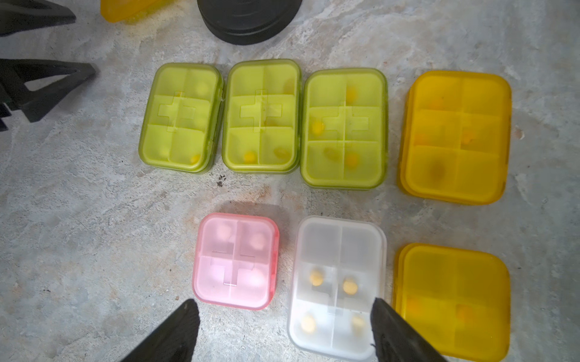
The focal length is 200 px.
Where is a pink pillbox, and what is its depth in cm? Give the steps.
Location: (235, 261)
Endpoints: (195, 256), (276, 265)
Span in the image = sqrt((276 - 195)^2 + (265 - 256)^2) = 81 px
True span: about 7.0 cm
Distance from the camera = focal length * true span / span in the image = 200 * 7.0 / 81 = 17.3 cm
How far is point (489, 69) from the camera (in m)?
0.184
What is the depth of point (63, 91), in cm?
21.9
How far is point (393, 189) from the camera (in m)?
0.181
